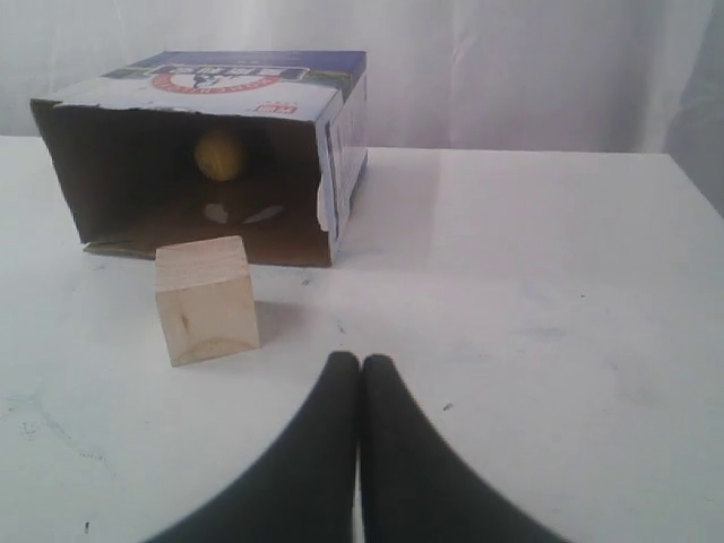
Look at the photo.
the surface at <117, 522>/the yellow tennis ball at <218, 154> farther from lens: the yellow tennis ball at <218, 154>
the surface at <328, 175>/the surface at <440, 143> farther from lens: the surface at <440, 143>
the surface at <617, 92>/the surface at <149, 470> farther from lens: the surface at <617, 92>
